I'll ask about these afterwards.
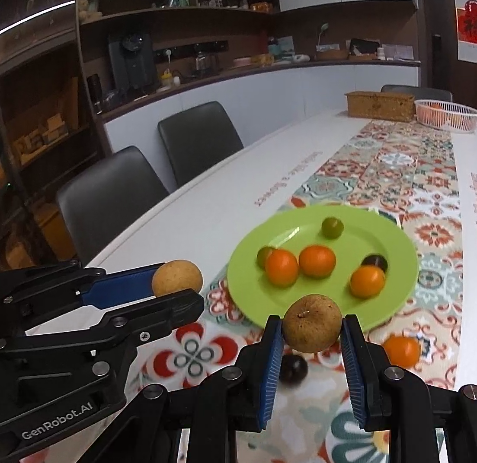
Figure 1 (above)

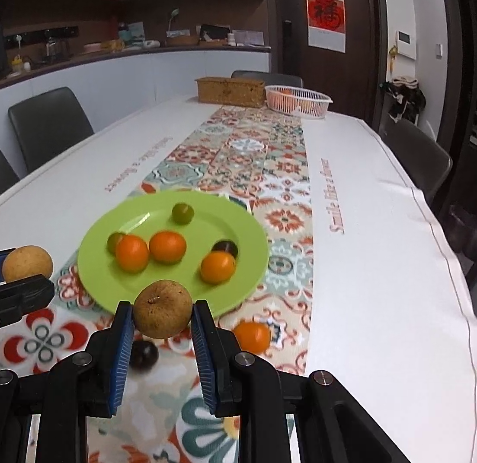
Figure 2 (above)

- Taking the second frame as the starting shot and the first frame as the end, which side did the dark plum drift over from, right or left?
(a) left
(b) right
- a
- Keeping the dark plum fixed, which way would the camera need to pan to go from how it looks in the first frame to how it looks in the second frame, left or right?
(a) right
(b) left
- a
